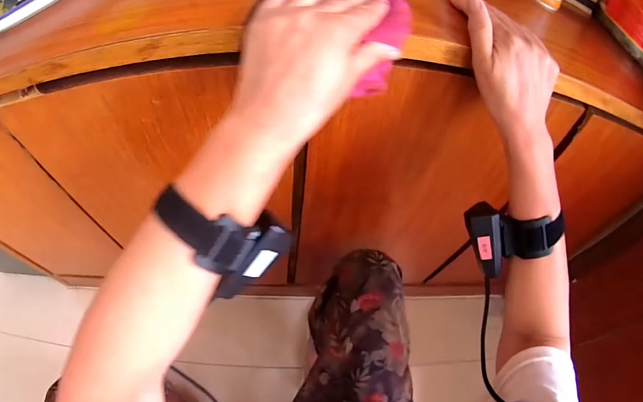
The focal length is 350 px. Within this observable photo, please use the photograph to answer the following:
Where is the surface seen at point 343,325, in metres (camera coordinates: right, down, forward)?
(0.038, 0.181, 0.503)

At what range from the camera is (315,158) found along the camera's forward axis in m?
0.40

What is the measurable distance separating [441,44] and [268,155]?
17.5cm

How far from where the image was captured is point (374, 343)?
1.571 ft

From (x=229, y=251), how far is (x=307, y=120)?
92mm

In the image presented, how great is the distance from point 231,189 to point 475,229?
0.23 m

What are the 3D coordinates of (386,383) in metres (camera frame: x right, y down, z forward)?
(0.110, 0.263, 0.471)

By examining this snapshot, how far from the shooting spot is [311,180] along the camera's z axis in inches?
17.28

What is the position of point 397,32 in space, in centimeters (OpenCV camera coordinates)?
(6.3, -12.6, 24.1)

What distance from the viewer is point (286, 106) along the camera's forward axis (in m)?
0.20

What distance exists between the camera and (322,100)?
0.21 meters

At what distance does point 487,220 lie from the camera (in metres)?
0.30

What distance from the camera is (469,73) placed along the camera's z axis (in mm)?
283

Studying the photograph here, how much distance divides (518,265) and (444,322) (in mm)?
893

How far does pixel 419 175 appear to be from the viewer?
439mm

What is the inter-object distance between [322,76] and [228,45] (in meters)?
0.09

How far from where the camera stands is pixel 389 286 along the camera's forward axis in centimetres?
50.0

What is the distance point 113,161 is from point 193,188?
0.762 feet
